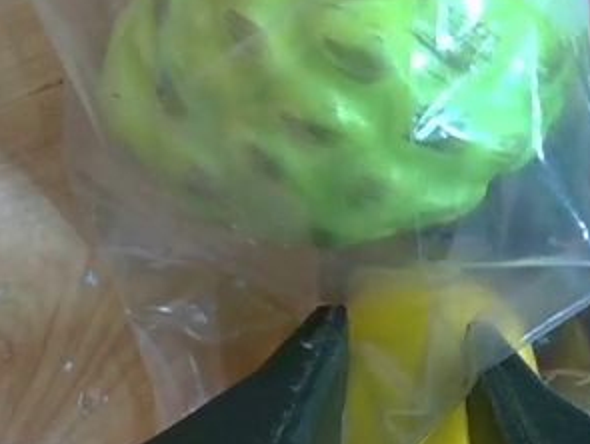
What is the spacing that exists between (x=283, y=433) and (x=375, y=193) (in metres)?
0.04

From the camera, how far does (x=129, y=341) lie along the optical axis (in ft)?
0.50

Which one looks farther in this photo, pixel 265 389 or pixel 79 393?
pixel 79 393

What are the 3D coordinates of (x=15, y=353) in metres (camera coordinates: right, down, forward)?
(-0.047, 0.022, 0.140)

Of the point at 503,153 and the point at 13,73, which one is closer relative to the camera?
the point at 503,153

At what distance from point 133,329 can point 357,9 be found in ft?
0.27

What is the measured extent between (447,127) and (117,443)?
0.09m

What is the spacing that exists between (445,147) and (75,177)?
69 mm

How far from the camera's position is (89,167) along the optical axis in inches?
5.53

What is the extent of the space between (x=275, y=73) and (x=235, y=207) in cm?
2.2

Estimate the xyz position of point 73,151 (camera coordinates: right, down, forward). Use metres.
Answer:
(-0.038, -0.012, 0.141)

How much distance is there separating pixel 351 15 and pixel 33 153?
0.07m

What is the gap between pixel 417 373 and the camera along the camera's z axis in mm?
126

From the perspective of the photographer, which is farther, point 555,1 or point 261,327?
point 261,327

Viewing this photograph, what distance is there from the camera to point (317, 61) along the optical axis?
9.9 centimetres

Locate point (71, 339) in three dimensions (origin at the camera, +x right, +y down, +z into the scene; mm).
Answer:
(-40, 21, 146)

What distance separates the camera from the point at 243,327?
15.1 cm

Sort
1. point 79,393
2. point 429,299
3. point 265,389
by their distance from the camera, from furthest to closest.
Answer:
point 79,393 → point 429,299 → point 265,389

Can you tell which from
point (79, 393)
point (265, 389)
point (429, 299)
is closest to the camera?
point (265, 389)

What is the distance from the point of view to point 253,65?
10.2cm

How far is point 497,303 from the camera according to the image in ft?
0.42

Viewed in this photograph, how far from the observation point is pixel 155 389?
0.514ft

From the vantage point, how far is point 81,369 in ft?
0.48
